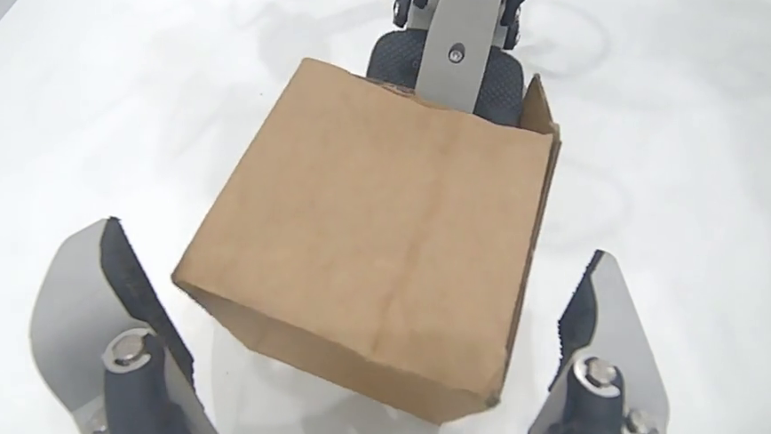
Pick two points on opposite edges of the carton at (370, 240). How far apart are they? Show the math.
Actual size ≈ 7.6 cm
Opposite edges: (218, 194), (525, 287)
Apparent size = √((525 - 218)² + (287 - 194)²) = 321 px
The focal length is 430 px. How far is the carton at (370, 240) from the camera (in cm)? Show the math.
Depth = focal length × actual size / apparent size = 430 × 7.6 / 321 = 10.2 cm
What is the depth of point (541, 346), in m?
0.174
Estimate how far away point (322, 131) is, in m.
0.115
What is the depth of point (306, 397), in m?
0.161
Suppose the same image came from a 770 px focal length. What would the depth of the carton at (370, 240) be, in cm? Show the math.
Depth = focal length × actual size / apparent size = 770 × 7.6 / 321 = 18.2 cm
